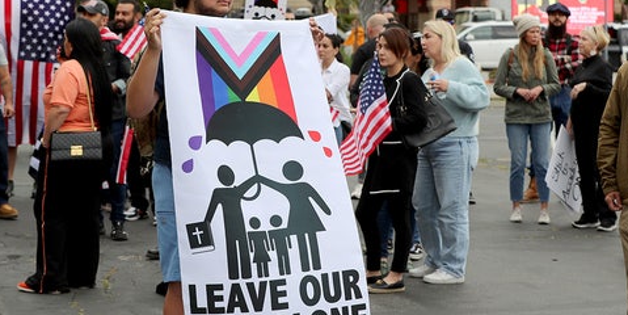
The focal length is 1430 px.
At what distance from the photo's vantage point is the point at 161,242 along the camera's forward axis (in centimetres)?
576

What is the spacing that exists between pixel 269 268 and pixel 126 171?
713cm

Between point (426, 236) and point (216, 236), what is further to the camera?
point (426, 236)

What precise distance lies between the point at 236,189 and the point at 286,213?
0.21 m

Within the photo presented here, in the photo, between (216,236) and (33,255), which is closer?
(216,236)

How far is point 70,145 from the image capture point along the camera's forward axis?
926 centimetres

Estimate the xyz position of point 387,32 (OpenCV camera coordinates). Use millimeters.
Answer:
(488, -832, 9524)

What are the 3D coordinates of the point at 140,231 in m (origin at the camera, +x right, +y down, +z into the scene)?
(-1.51, 0.65, 12.44)

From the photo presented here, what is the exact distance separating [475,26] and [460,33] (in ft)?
3.08

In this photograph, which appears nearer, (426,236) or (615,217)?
(426,236)

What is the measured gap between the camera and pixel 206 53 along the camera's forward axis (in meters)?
5.70

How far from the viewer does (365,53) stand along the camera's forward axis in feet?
46.7

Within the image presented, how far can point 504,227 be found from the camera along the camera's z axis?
42.6 feet

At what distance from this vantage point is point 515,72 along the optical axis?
1334cm

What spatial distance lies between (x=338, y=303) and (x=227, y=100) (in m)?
0.92

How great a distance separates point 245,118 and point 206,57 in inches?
11.7

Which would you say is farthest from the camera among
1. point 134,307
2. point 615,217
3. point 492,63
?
point 492,63

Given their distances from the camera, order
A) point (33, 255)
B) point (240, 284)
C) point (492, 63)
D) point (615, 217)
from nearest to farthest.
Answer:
point (240, 284) < point (33, 255) < point (615, 217) < point (492, 63)

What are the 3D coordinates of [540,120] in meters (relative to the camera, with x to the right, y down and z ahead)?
(2.09, -0.34, 13.25)

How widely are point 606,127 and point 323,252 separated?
8.71 ft

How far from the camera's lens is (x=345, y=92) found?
13966 mm

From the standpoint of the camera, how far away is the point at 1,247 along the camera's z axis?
37.4 feet

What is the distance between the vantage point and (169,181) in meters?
5.74
